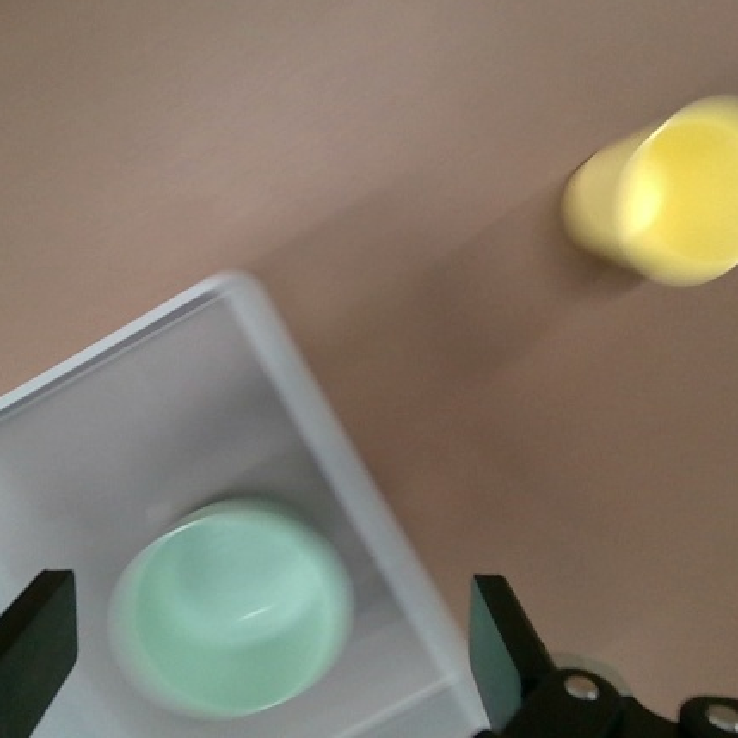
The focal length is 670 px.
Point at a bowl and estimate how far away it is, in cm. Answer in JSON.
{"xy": [231, 606], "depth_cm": 41.4}
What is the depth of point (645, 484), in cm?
41.7
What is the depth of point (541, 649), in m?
0.12
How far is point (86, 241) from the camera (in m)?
0.36
